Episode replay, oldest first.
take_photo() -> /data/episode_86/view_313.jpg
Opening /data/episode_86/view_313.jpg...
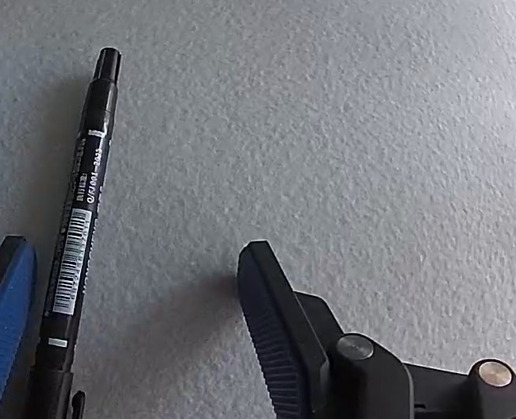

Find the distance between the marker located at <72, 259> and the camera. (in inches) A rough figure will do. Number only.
4
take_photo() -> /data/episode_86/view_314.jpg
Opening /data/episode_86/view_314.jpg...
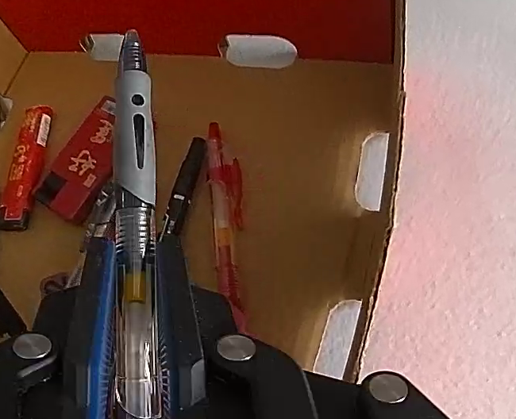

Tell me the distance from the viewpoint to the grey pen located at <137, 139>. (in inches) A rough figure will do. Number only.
5
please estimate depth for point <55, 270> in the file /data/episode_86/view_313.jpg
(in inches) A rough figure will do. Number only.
4
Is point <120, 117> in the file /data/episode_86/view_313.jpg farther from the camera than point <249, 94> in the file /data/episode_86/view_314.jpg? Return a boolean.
false
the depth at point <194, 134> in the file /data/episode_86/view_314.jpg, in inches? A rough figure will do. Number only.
9
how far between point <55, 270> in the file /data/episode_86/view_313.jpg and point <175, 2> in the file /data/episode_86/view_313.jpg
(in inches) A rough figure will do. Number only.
4
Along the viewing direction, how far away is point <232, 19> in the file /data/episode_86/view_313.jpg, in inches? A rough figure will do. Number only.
7
